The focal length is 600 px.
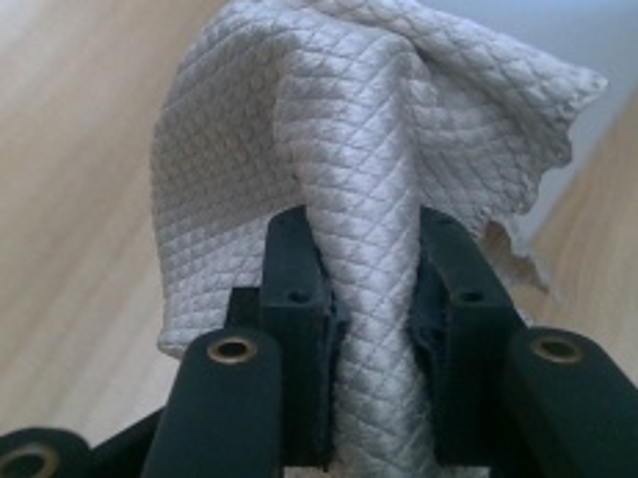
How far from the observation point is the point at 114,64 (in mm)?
229

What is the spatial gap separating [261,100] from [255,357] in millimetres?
48

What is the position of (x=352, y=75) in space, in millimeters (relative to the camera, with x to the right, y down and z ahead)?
(5, -24, 87)

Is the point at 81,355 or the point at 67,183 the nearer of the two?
the point at 81,355

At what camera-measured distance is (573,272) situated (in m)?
0.20

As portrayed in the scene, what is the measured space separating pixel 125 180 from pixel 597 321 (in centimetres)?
16.2

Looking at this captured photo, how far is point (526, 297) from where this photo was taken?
7.55 inches

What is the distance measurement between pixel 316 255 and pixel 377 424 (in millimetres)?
24

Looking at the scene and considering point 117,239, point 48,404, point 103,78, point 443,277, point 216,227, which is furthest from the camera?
point 103,78

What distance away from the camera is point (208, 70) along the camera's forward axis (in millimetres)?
104

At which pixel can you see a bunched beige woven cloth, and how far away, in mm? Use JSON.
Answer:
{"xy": [363, 109], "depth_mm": 87}

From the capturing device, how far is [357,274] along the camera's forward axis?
0.275ft

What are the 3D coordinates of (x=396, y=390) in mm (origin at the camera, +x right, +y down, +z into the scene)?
(10, 20, 80)

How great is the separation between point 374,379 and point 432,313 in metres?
0.01

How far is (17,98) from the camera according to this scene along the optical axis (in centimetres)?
22.1

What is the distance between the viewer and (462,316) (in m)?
0.08

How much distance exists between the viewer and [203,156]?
0.372 feet

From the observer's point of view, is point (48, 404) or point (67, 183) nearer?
point (48, 404)
